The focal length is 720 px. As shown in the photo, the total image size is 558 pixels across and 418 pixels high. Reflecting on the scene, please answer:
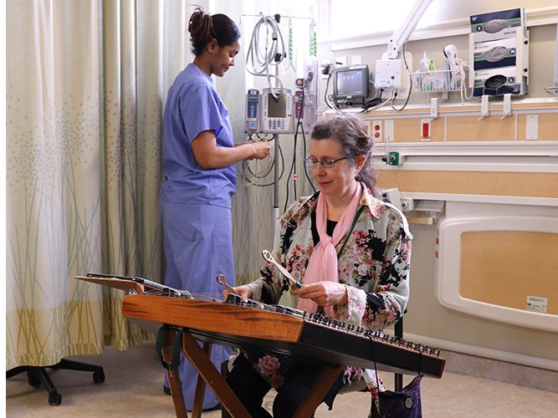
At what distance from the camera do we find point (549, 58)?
333 cm

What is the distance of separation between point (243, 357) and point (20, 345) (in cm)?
128

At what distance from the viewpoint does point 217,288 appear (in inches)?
122

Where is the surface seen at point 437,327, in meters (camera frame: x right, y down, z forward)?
(0.83, 0.62, 3.76)

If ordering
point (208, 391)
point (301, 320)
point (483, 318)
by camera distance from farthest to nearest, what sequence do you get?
1. point (483, 318)
2. point (208, 391)
3. point (301, 320)

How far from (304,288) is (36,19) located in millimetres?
1745

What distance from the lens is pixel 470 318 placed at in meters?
3.62

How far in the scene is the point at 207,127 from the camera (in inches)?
117

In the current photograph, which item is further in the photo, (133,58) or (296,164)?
(296,164)

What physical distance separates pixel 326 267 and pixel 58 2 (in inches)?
69.9

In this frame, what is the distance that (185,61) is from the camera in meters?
3.46

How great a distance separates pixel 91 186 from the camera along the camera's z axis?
310 centimetres

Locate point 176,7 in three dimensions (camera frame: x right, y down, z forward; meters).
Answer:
(-0.49, -0.95, 3.42)

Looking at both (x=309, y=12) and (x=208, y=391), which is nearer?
(x=208, y=391)

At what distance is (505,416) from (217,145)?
65.5 inches

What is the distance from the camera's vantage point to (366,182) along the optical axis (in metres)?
2.25

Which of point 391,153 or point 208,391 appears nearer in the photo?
point 208,391

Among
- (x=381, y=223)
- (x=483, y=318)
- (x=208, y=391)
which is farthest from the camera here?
(x=483, y=318)

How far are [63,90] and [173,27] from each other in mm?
676

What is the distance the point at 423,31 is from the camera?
3.72 m

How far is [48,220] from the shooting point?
2.95 meters

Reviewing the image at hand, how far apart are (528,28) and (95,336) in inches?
95.5

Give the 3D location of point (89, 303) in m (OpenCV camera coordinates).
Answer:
(-0.82, 0.41, 3.13)
